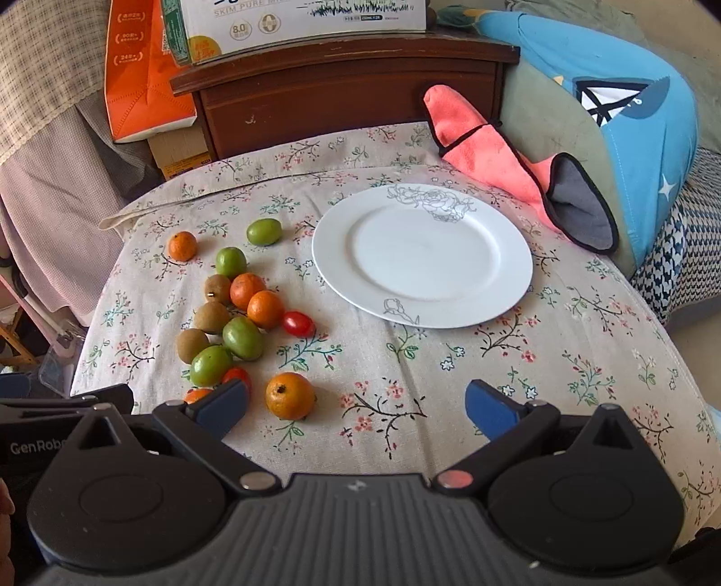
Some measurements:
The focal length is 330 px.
- the spot at (x=259, y=234) observed depth (cm): 33
- lens-to-spot at (x=160, y=279) distance (cm): 33
- the spot at (x=484, y=314) distance from viewpoint (cm): 25
- est. distance the spot at (x=160, y=279) to the spot at (x=559, y=325) (cm): 40
- closer one (the spot at (x=372, y=123), the spot at (x=603, y=231)): spot at (x=603, y=231)
- depth to the spot at (x=335, y=138) (cm): 43
